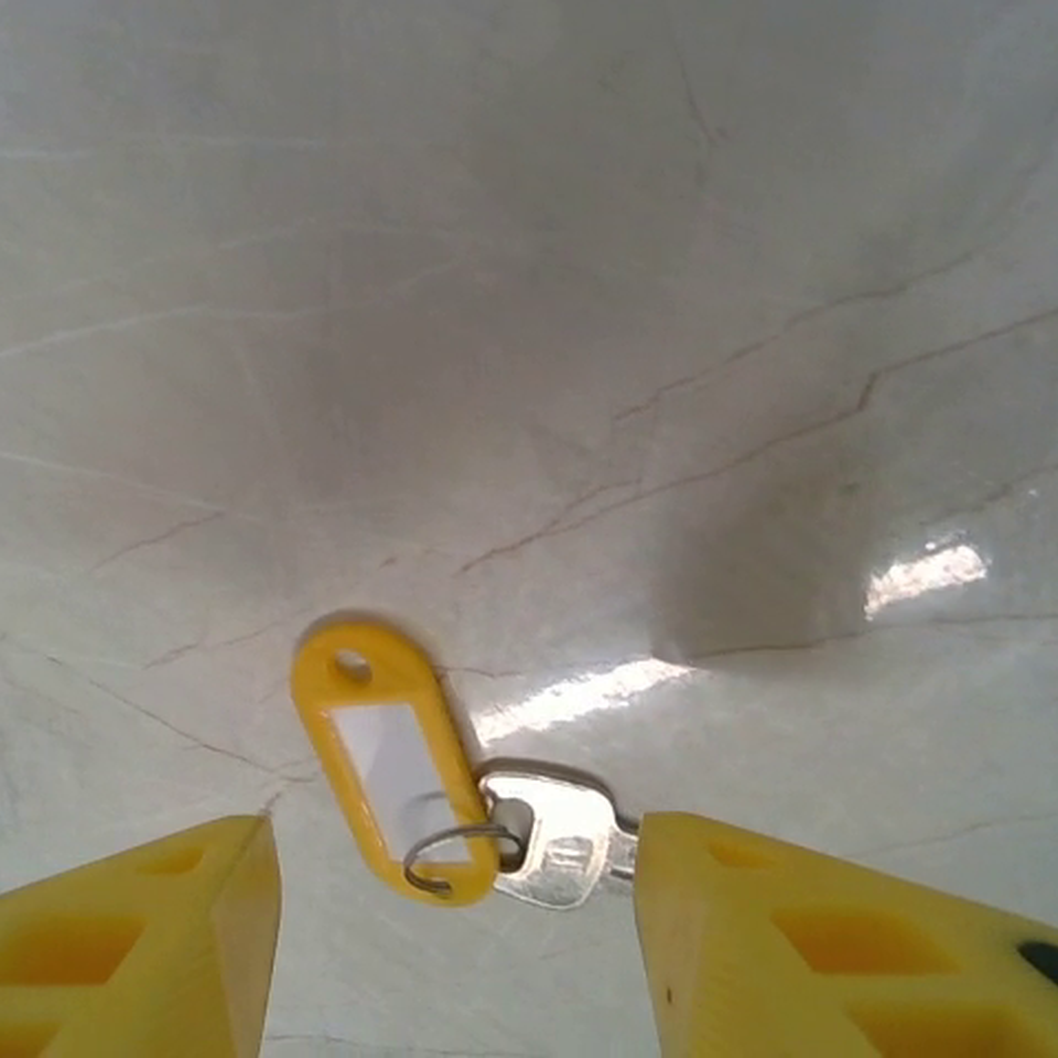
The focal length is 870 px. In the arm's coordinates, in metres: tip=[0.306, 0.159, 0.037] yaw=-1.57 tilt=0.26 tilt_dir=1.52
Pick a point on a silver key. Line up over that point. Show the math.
Silver key: pixel (578, 838)
Going straight down, the gripper lands at: (503, 709)
Gap right in the picture ~ 0.011 m
Gap up in the picture ~ -0.021 m
Picture right, in the arm's axes = (cos(yaw), sin(yaw)) = (cos(-1.57), sin(-1.57)) = (0.001, -1.000)
Picture up, in the arm's axes = (-sin(yaw), cos(yaw)) = (1.000, 0.001)
Move = gap right * picture right + gap up * picture up = 0.011 * (0.001, -1.000) + (-0.021) * (1.000, 0.001) = (-0.021, -0.011) m
Target = tip + move = (0.306, 0.159) + (-0.021, -0.011) = (0.285, 0.148) m
Length of the move = sqrt((-0.021)**2 + (-0.011)**2) = 0.024 m
Lined up before moving (within 0.02 m)? 0.024 >= 0.02, so no
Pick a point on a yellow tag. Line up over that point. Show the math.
Yellow tag: pixel (369, 699)
Going straight down, the gripper lands at: (503, 709)
Gap right in the picture ~ -0.019 m
Gap up in the picture ~ -0.001 m
Picture right, in the arm's axes = (cos(yaw), sin(yaw)) = (cos(-1.57), sin(-1.57)) = (0.001, -1.000)
Picture up, in the arm's axes = (-sin(yaw), cos(yaw)) = (1.000, 0.001)
Move = gap right * picture right + gap up * picture up = -0.019 * (0.001, -1.000) + (-0.001) * (1.000, 0.001) = (-0.001, 0.019) m
Target = tip + move = (0.306, 0.159) + (-0.001, 0.019) = (0.305, 0.178) m
Length of the move = sqrt((-0.001)**2 + 0.019**2) = 0.019 m
Lined up before moving (within 0.02 m)? 0.019 < 0.02, so yes
